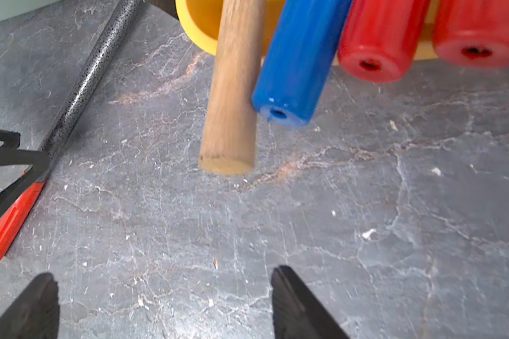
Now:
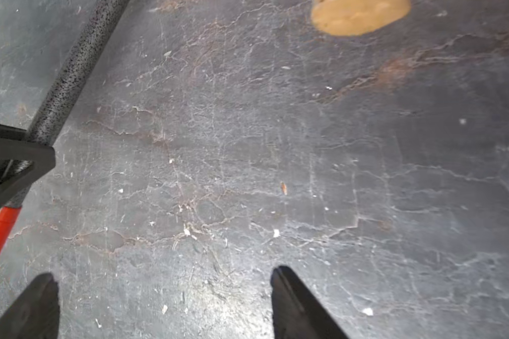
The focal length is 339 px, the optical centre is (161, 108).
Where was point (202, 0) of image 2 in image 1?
[151, 99]
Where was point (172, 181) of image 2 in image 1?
[128, 255]
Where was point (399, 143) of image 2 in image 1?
[294, 228]
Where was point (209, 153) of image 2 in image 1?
[158, 231]
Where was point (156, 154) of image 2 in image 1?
[115, 231]
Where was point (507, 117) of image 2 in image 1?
[360, 211]
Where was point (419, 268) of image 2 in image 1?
hidden
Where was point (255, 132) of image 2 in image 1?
[193, 214]
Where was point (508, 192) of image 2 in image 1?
[363, 269]
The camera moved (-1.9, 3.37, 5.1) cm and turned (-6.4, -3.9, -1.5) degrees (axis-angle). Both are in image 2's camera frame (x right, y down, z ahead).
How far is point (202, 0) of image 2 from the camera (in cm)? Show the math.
Match in image 1: (151, 99)
Lens distortion: small, but non-square pixels can throw off triangulation
Estimated depth ≈ 25.8 cm
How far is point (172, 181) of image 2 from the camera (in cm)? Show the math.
Match in image 1: (128, 255)
Lens distortion: small, but non-square pixels can throw off triangulation
Estimated depth ≈ 25.4 cm
